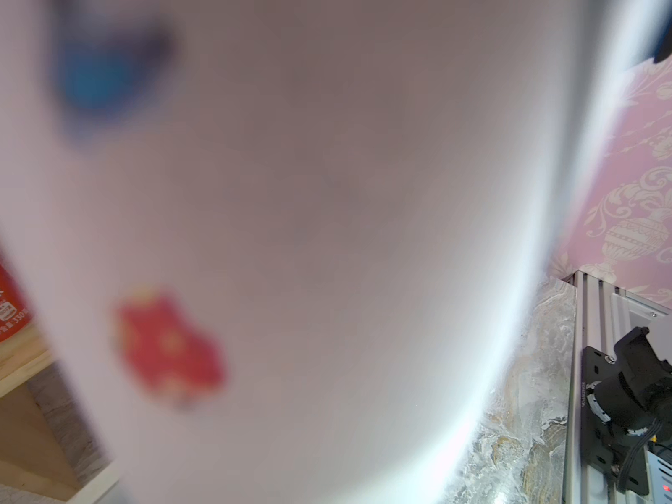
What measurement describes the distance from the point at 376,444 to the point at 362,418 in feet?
0.100

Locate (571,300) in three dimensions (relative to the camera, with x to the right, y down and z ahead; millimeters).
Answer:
(491, 96, 628)

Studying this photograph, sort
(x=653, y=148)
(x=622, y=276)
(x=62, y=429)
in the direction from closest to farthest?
(x=62, y=429)
(x=653, y=148)
(x=622, y=276)

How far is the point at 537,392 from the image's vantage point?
479 millimetres

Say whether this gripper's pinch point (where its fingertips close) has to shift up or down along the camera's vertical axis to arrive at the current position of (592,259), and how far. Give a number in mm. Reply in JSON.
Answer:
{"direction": "up", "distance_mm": 34}

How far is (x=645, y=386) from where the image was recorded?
39.3cm

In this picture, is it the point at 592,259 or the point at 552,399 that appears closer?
the point at 552,399

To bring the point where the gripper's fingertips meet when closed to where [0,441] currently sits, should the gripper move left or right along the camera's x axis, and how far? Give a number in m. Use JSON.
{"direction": "left", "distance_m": 0.294}

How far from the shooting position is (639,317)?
0.620 metres

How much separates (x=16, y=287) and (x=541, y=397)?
2.178 feet

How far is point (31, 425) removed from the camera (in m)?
0.307

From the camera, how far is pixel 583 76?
0.329ft

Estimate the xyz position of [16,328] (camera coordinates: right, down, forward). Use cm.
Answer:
(-25.9, 5.8, 21.2)

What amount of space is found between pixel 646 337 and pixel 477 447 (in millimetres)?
257

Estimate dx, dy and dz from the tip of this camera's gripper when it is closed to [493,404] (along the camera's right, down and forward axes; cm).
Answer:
(24.8, 17.1, 36.1)

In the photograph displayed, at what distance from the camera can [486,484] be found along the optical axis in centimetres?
38.3

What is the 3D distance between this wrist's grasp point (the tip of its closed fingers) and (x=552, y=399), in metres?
0.541

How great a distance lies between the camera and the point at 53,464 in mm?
296

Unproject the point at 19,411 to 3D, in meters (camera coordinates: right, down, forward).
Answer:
(-0.364, 0.172, 0.303)

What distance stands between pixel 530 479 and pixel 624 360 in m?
0.198

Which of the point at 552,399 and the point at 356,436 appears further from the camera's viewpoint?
the point at 552,399

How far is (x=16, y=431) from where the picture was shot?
0.884 ft

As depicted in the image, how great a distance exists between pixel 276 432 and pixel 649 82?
2.421 feet

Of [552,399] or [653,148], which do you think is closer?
[552,399]

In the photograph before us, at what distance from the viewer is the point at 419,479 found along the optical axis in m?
0.132

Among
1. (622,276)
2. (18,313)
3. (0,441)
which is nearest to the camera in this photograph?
(18,313)

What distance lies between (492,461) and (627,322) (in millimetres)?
444
